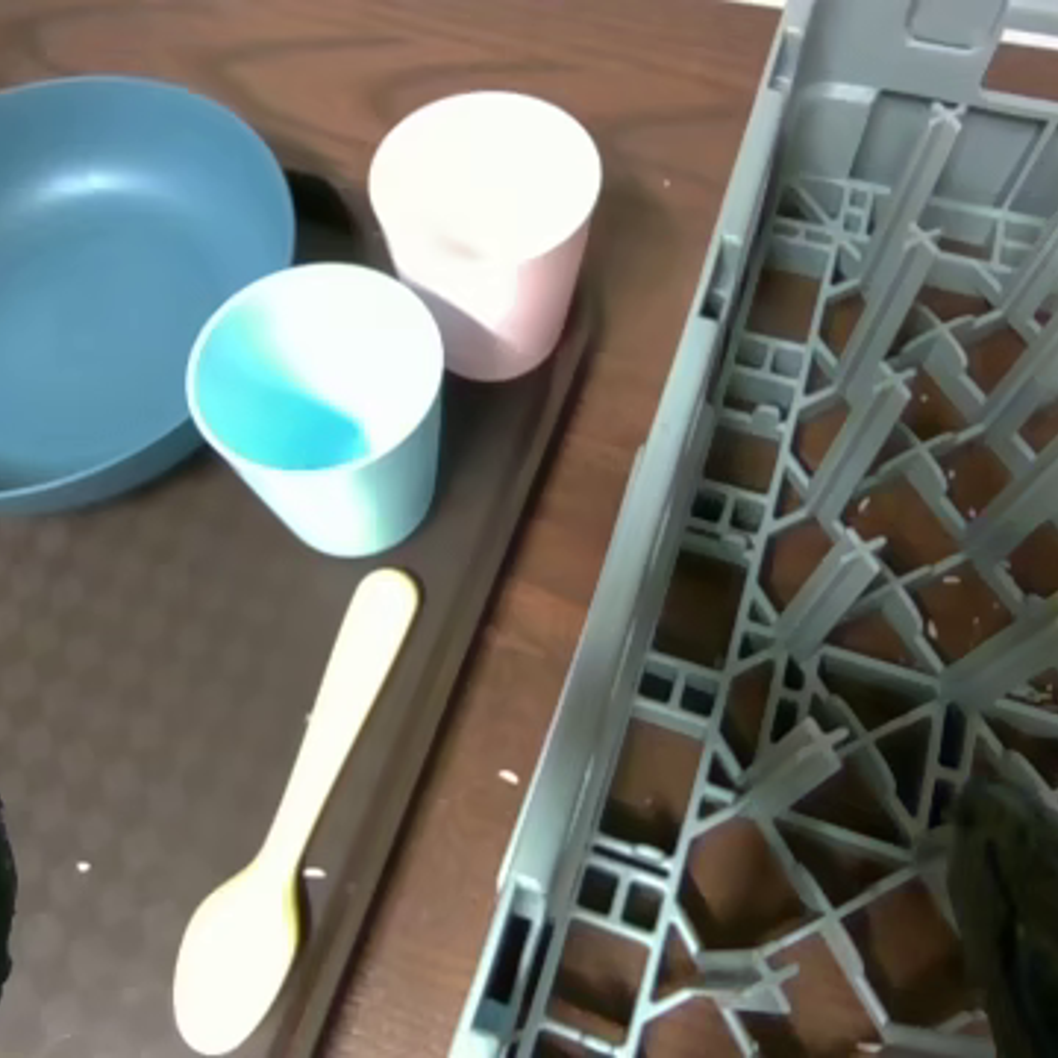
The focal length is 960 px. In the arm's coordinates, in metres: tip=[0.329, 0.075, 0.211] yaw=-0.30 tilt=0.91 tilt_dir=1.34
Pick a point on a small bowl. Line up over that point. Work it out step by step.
Small bowl: pixel (22, 260)
Spot straight below the gripper: (509, 954)
Gap right in the picture ~ -0.212 m
Gap up in the picture ~ 0.280 m
Picture right, in the arm's axes = (cos(yaw), sin(yaw)) = (cos(-0.30), sin(-0.30)) = (0.955, -0.296)
Picture up, in the arm's axes = (-sin(yaw), cos(yaw)) = (0.296, 0.955)
Move = gap right * picture right + gap up * picture up = -0.212 * (0.955, -0.296) + 0.280 * (0.296, 0.955) = (-0.120, 0.330) m
Goal = tip + move = (0.329, 0.075) + (-0.120, 0.330) = (0.209, 0.405) m
Distance to move = sqrt((-0.120)**2 + 0.330**2) = 0.351 m
Lined up to begin with (within 0.02 m)? 0.351 >= 0.02, so no
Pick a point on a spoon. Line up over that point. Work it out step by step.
Spoon: pixel (245, 924)
Spot straight below the gripper: (509, 954)
Gap right in the picture ~ -0.084 m
Gap up in the picture ~ 0.013 m
Picture right, in the arm's axes = (cos(yaw), sin(yaw)) = (cos(-0.30), sin(-0.30)) = (0.955, -0.296)
Picture up, in the arm's axes = (-sin(yaw), cos(yaw)) = (0.296, 0.955)
Move = gap right * picture right + gap up * picture up = -0.084 * (0.955, -0.296) + 0.013 * (0.296, 0.955) = (-0.076, 0.037) m
Goal = tip + move = (0.329, 0.075) + (-0.076, 0.037) = (0.253, 0.112) m
Distance to move = sqrt((-0.076)**2 + 0.037**2) = 0.085 m
Lined up to begin with (within 0.02 m)? 0.085 >= 0.02, so no
